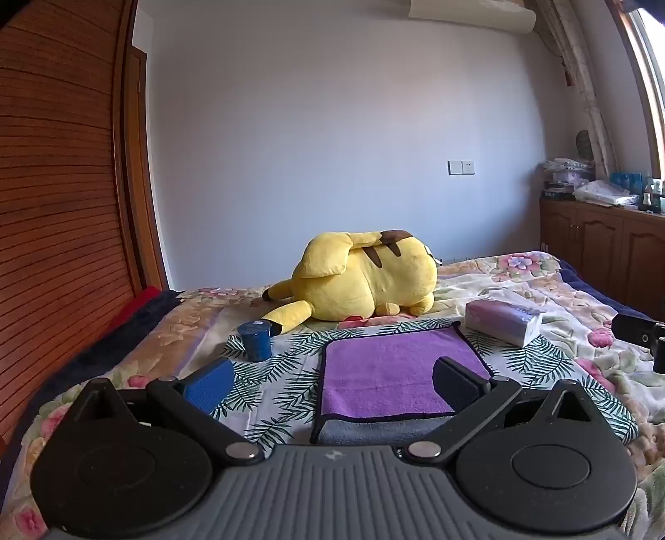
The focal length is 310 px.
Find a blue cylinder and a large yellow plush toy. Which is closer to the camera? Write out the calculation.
Blue cylinder: at (254, 332), depth ≈ 58.7 cm
Large yellow plush toy: at (347, 274), depth ≈ 78.8 cm
Comparison: 58.7 < 78.8
Answer: blue cylinder
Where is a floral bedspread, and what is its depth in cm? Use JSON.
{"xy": [576, 323], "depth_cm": 61.0}
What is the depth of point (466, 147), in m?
1.649
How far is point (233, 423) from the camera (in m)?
0.420
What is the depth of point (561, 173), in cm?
144.5
